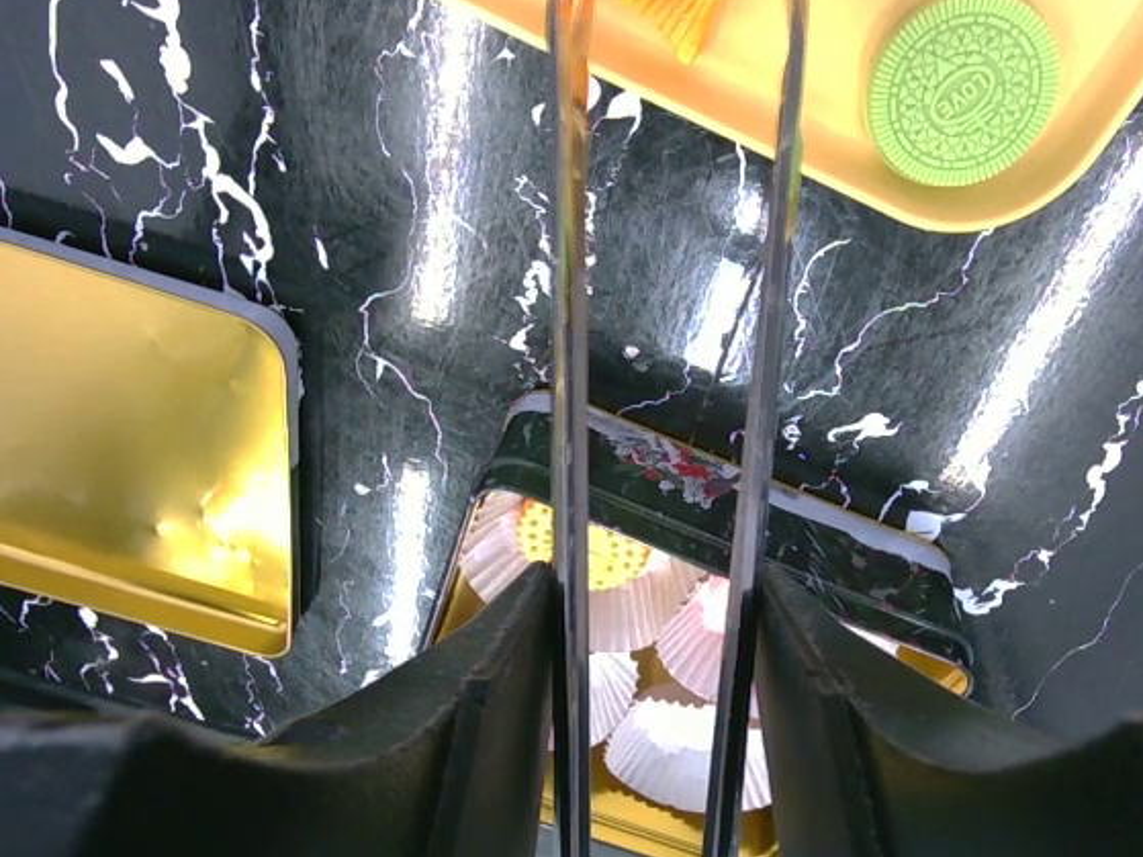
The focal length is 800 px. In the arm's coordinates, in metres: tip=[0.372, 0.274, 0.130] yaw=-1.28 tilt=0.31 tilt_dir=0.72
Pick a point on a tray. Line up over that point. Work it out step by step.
Tray: pixel (148, 438)
Where the gripper would land: (707, 318)
Offset right in the image ~ -0.214 m
Offset up in the image ~ -0.057 m
Image right, in the arm's axes = (cos(yaw), sin(yaw)) = (cos(-1.28), sin(-1.28)) = (0.287, -0.958)
Image up, in the arm's axes = (-sin(yaw), cos(yaw)) = (0.958, 0.287)
Move = offset right * image right + offset up * image up = -0.214 * (0.287, -0.958) + (-0.057) * (0.958, 0.287) = (-0.116, 0.189) m
Target = tip + move = (0.372, 0.274) + (-0.116, 0.189) = (0.256, 0.463) m
Length of the move = sqrt((-0.116)**2 + 0.189**2) = 0.222 m
Already lined up (within 0.02 m)? 0.222 >= 0.02, so no
